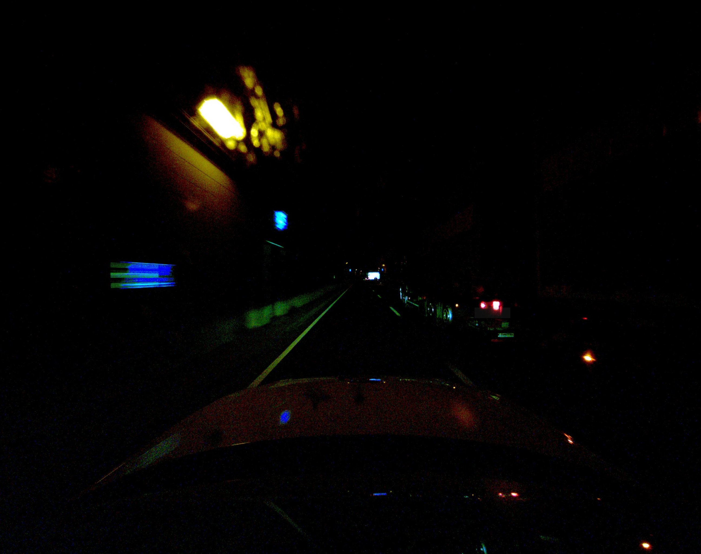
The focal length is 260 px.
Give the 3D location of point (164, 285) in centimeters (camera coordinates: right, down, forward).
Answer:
(-270, 14, 372)

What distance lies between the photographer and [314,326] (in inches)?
324

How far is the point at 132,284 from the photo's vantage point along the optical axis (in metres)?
3.14

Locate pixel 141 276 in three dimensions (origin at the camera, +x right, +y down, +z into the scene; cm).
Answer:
(-269, 1, 330)

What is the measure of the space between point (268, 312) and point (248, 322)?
4.73ft

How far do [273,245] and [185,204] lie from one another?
14.3 ft

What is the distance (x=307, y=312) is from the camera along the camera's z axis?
10060 millimetres

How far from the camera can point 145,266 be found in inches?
132

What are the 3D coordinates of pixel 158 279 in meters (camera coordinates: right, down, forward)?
(-2.70, 0.05, 3.58)

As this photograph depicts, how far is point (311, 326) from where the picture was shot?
26.5 feet

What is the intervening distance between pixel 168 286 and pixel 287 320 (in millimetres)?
4705

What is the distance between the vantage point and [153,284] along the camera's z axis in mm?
3495

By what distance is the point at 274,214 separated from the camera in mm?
8527

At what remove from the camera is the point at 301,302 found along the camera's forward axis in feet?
39.9

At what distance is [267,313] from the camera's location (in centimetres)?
778
